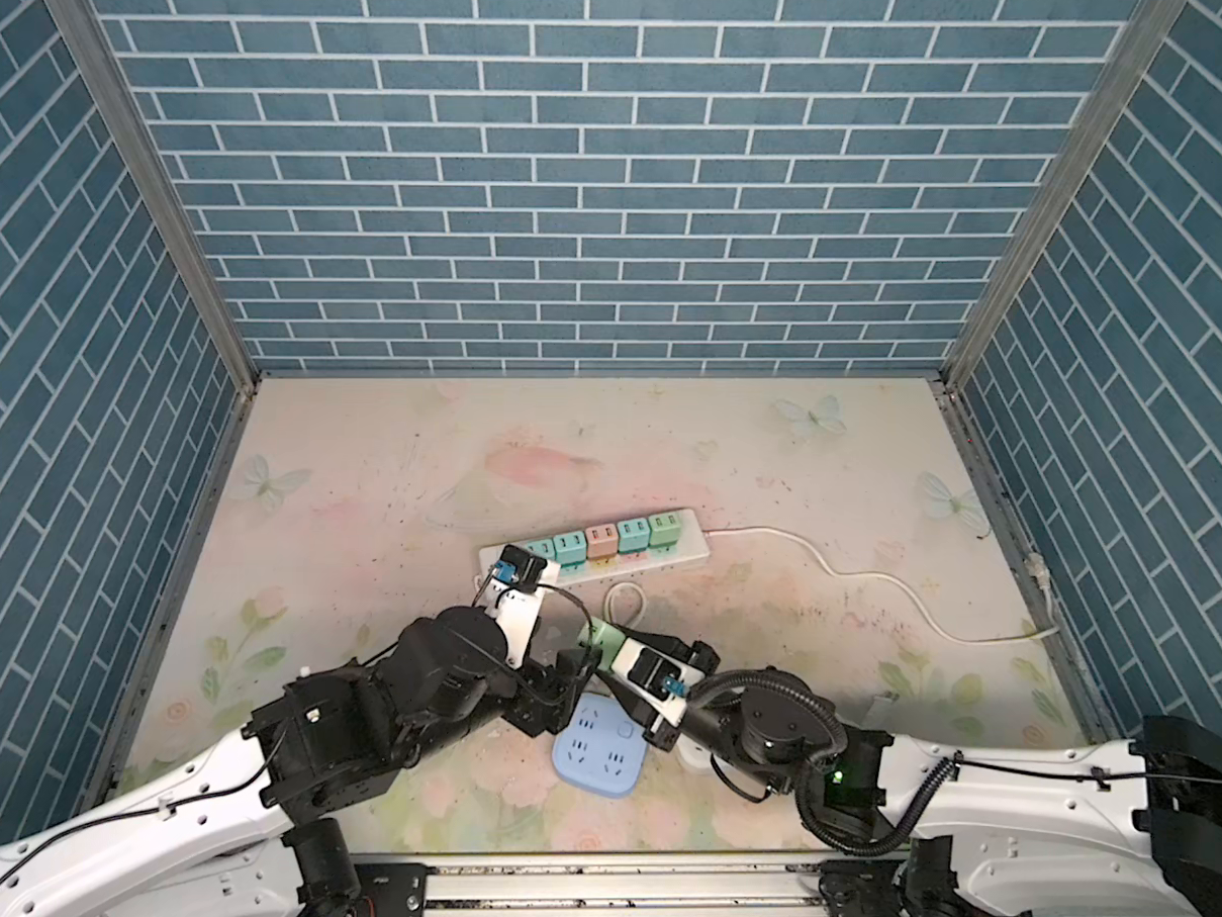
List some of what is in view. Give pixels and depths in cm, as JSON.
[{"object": "pink plug adapter", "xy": [601, 541], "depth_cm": 95.0}, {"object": "green plug adapter", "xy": [664, 530], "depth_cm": 96.6}]
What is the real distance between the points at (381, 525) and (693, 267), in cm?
59.1
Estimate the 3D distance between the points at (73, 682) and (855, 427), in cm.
111.5
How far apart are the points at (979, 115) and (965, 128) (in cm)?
2.1
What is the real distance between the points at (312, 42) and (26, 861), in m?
0.831
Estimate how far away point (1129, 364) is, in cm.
88.8
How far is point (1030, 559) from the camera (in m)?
1.055
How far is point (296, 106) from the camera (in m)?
0.924
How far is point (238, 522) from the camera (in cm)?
106.0
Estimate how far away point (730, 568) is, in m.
1.007
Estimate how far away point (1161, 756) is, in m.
0.466
